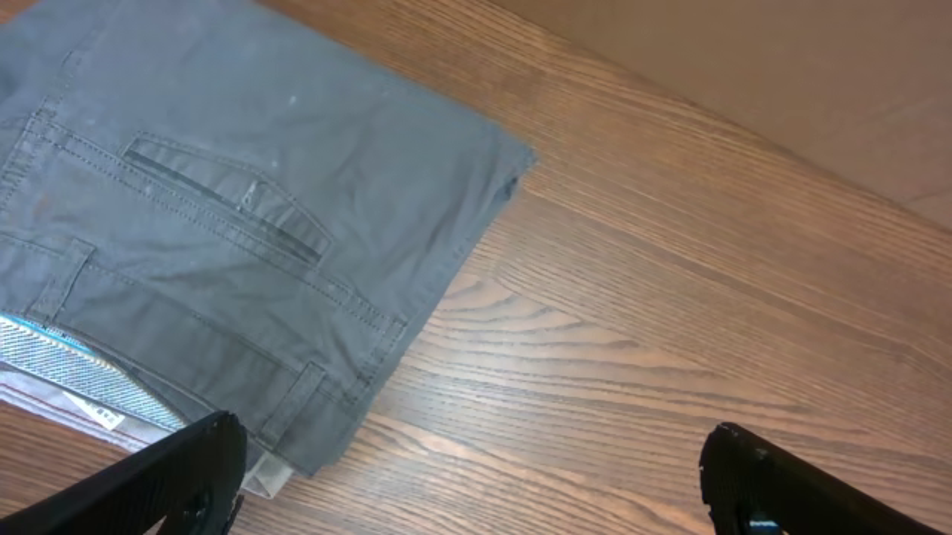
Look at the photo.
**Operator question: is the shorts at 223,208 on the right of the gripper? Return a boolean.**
false

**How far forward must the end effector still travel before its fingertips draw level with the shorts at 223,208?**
Around 206 millimeters to go.

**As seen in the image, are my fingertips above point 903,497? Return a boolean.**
True.

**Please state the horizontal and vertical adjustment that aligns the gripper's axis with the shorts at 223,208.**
It's 153 millimeters left and 23 millimeters down.

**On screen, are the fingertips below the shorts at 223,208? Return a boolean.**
True.

